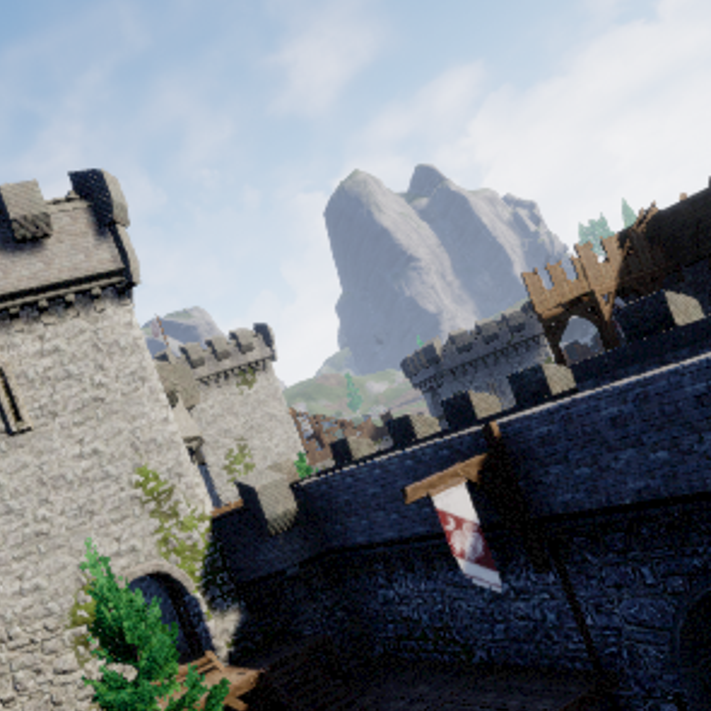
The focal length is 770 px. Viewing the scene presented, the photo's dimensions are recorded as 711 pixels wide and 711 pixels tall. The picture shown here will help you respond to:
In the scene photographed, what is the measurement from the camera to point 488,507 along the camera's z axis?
70.3ft

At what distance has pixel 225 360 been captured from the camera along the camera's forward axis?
2596 inches

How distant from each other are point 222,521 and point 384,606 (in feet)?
20.9

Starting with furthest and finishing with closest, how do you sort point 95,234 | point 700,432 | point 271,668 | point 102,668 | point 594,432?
point 95,234 > point 271,668 > point 594,432 > point 700,432 > point 102,668

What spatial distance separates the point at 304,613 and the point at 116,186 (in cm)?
1671

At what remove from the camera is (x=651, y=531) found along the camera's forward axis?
1877 cm

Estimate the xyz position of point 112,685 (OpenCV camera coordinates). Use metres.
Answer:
(-5.29, 7.23, 15.38)

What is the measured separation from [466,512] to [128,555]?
1177 cm

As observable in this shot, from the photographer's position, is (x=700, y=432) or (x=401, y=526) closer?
(x=700, y=432)

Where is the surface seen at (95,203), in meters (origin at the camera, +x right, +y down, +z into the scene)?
(-9.17, -5.22, 27.15)

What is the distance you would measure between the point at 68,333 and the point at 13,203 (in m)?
4.47

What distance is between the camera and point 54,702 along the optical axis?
20.9 meters

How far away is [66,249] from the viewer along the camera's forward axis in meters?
26.1

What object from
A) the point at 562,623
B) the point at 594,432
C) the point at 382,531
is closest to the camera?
the point at 594,432

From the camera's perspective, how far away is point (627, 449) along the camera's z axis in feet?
59.9

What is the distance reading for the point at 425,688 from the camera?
75.1ft

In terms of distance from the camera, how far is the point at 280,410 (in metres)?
68.2

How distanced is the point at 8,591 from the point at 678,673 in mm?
18363

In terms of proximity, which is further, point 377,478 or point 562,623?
point 377,478

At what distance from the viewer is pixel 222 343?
65659 mm

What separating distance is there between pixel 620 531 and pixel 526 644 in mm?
5282

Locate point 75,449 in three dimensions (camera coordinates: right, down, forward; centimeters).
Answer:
(-931, 306, 2443)

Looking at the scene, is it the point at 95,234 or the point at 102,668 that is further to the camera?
the point at 95,234
